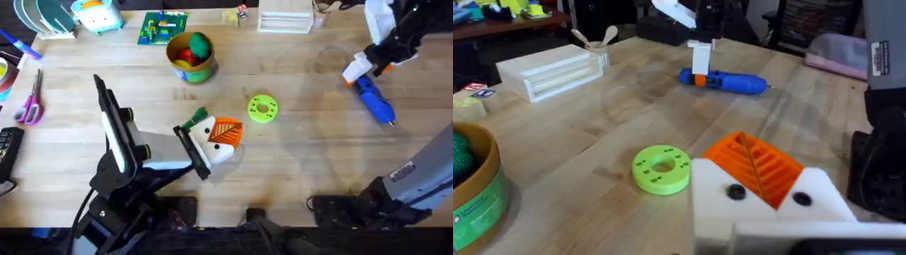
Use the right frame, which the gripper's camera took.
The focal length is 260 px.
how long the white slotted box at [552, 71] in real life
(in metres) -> 0.237 metres
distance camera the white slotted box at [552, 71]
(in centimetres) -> 56.4 centimetres
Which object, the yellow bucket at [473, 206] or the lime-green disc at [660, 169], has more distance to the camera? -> the lime-green disc
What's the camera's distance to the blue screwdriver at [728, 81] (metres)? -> 0.607 metres
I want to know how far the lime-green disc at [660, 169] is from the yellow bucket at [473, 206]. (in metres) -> 0.227 metres
